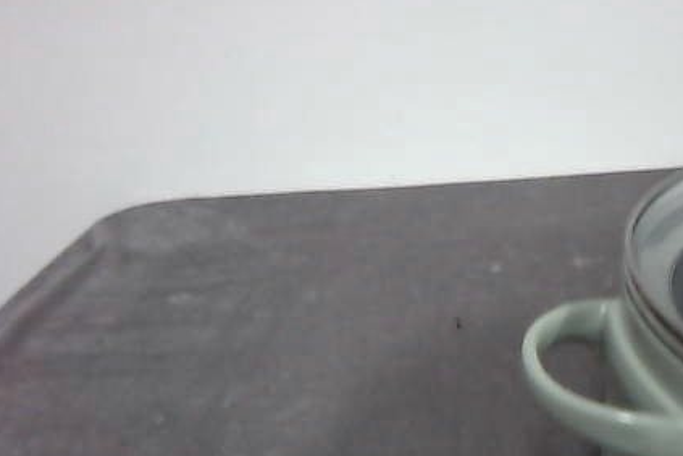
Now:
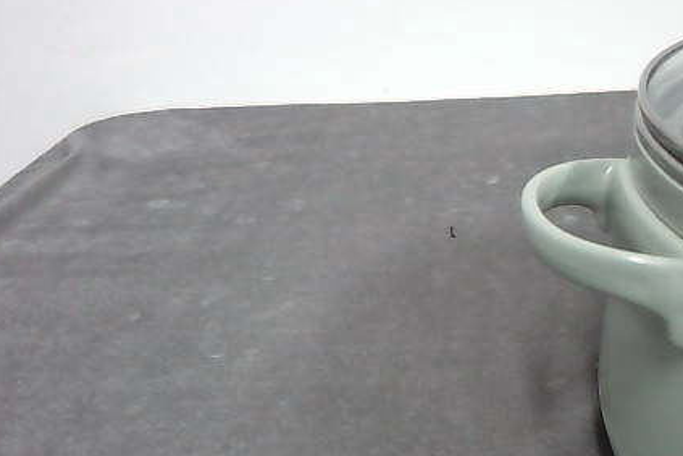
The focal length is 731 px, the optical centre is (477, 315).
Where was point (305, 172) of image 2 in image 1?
[318, 262]
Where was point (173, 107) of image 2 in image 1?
[191, 196]
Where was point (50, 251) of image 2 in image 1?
[78, 350]
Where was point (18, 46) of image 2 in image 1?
[44, 142]
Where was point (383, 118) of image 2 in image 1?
[391, 204]
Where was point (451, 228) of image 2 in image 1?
[457, 319]
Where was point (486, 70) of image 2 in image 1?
[488, 155]
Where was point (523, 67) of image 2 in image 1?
[523, 151]
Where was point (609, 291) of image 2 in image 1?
[602, 441]
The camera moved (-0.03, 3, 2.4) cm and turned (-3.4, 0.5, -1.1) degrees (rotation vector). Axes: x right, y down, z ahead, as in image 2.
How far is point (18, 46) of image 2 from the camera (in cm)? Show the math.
Same point in image 1: (44, 142)
Lens distortion: small
Without the rotation = (44, 142) rotated by (3.4, -0.5, 1.1) degrees = (32, 86)
Parallax in y = 86 - 46 = 40 px
Pixels from centre = 86 - 315 = -229 px
Depth = (focal length * move down - pixels from centre * move ahead) / parallax = (731 * 3 - (-229) * 2.4) / 40 = (2193 - (-549.6)) / 40 = 2742.6 / 40 = 68.6 cm
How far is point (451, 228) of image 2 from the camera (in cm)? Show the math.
Same point in image 1: (457, 319)
Lens distortion: small
Without the rotation = (457, 319) rotated by (3.4, -0.5, 1.1) degrees = (451, 275)
Parallax in y = 275 - 228 = 47 px
Pixels from centre = 275 - 315 = -40 px
Depth = (focal length * move down - pixels from centre * move ahead) / parallax = (731 * 3 - (-40) * 2.4) / 47 = (2193 - (-96)) / 47 = 2289 / 47 = 48.7 cm
